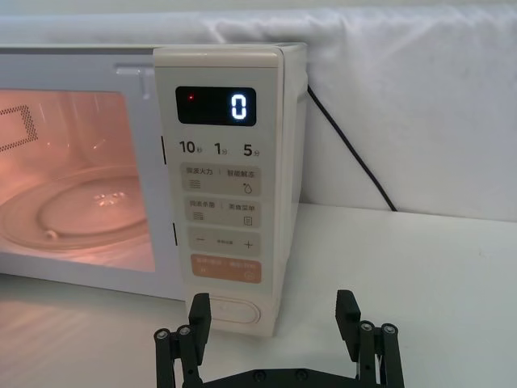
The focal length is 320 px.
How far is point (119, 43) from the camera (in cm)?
48.8
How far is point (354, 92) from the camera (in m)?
0.454
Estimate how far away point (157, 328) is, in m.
0.315
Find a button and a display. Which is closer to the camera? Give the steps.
Button: at (235, 311), depth ≈ 28.0 cm
Display: at (216, 106), depth ≈ 20.1 cm
Depths: 20.1 < 28.0
Answer: display
